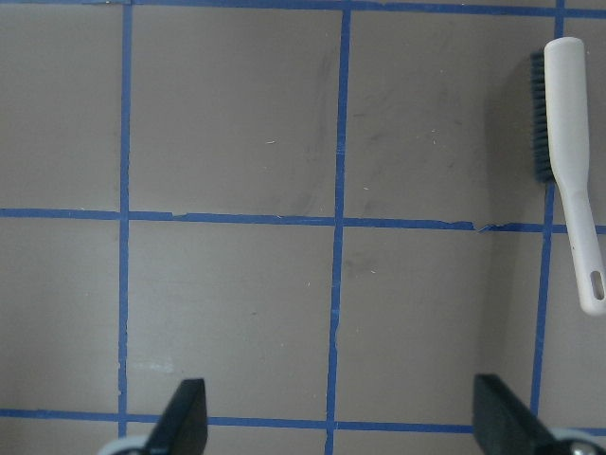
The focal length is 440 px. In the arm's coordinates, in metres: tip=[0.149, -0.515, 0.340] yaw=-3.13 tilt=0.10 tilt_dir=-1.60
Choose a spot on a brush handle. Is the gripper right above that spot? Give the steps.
Brush handle: at (564, 52)
Where the gripper would land: (317, 278)
Error right in the image ≈ 0.249 m
Error up in the image ≈ 0.225 m
Image right, in the arm's axes = (cos(yaw), sin(yaw)) = (cos(-3.13), sin(-3.13)) = (-1.000, -0.012)
Image up, in the arm's axes = (-sin(yaw), cos(yaw)) = (0.012, -1.000)
Move = error right × image right + error up × image up = 0.249 × (-1.000, -0.012) + 0.225 × (0.012, -1.000) = (-0.246, -0.228) m
New position = tip + move = (0.149, -0.515) + (-0.246, -0.228) = (-0.097, -0.743) m
Length of the move = √((-0.246)² + (-0.228)²) = 0.335 m
Lined up (within 0.02 m)? 0.335 ≥ 0.02, so no
